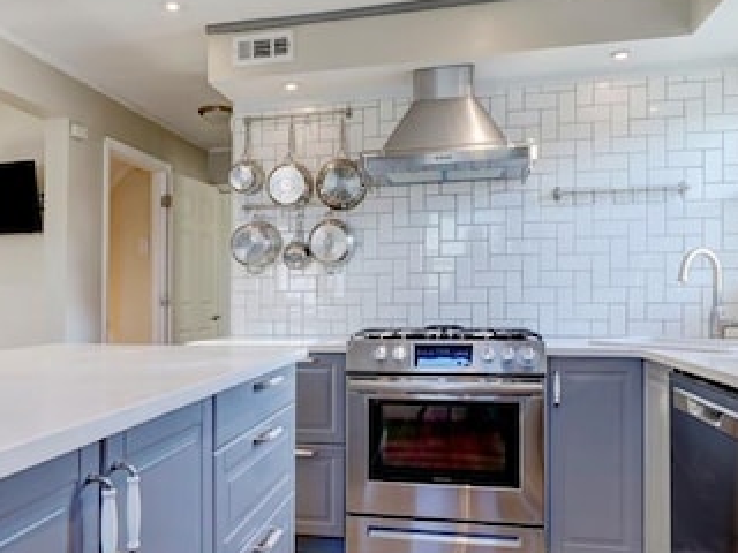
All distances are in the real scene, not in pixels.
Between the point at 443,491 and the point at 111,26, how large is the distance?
2765 mm

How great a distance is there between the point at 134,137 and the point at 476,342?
3164 mm

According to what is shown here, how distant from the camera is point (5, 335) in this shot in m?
4.06

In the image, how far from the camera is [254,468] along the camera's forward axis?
1.64 metres

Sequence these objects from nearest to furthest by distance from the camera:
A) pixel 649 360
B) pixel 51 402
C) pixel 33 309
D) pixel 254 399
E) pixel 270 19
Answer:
pixel 51 402
pixel 254 399
pixel 649 360
pixel 270 19
pixel 33 309

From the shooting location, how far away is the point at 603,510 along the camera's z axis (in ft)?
9.06

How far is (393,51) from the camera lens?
3.20 m

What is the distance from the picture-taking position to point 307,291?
11.9 feet

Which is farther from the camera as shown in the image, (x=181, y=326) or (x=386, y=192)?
(x=181, y=326)

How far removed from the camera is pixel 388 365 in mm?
2822

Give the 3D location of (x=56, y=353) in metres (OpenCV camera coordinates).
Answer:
(-0.95, 0.23, 1.89)

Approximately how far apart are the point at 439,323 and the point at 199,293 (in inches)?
112

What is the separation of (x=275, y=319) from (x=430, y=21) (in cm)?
172

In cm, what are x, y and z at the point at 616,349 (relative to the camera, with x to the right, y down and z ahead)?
(100, 30, 277)

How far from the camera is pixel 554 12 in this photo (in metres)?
3.06

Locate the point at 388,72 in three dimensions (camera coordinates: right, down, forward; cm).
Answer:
(8, -100, 331)

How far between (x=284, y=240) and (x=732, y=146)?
2.25 m

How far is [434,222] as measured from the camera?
11.6ft

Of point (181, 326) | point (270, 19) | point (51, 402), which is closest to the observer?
point (51, 402)

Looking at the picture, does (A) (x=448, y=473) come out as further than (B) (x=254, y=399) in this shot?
Yes

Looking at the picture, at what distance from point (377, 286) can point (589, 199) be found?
1.15 metres

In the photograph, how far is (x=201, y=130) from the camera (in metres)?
5.35

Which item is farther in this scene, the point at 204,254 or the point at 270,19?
the point at 204,254
